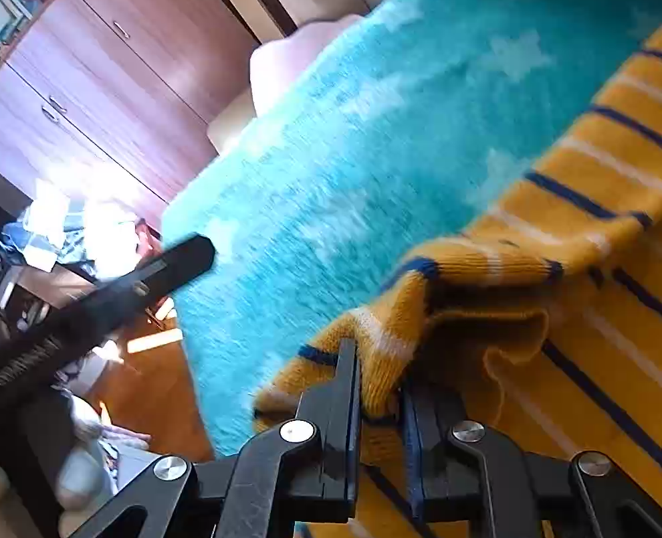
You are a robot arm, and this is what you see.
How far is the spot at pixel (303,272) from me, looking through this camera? Depth: 18.3 cm.
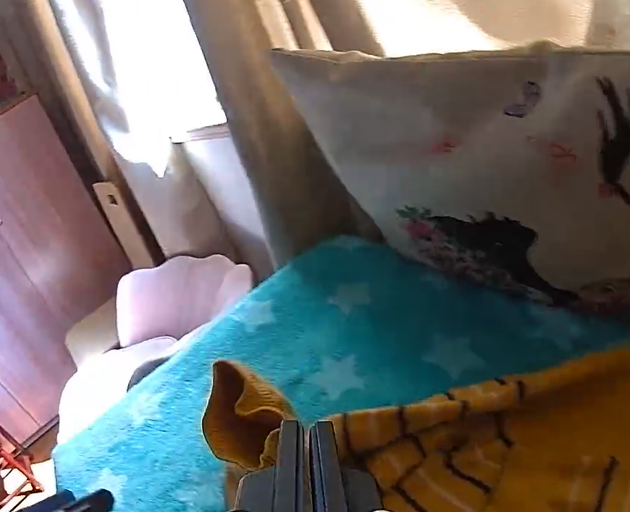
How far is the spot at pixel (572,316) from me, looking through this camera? Depth: 33.7 cm.
